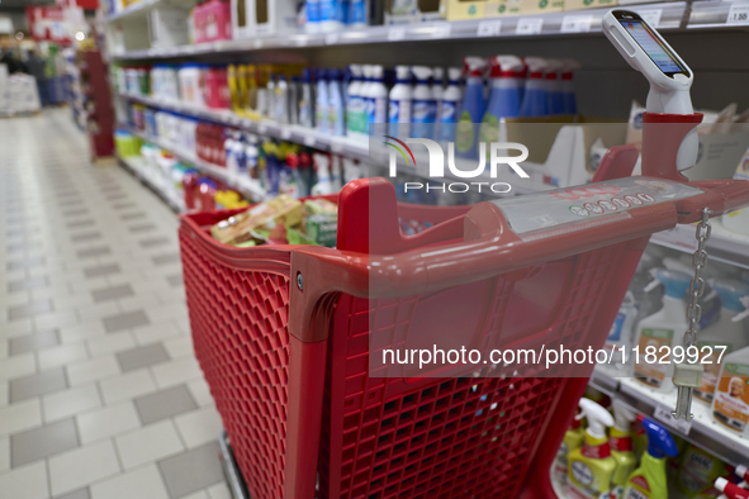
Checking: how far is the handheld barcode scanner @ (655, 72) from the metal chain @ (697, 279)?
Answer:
0.23 m
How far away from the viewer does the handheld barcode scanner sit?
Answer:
0.72 m
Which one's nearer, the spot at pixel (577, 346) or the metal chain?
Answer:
the metal chain
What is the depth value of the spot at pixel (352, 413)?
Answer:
0.72 m
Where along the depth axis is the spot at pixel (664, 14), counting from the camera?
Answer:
0.89 m
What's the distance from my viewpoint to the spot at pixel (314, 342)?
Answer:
0.66 m
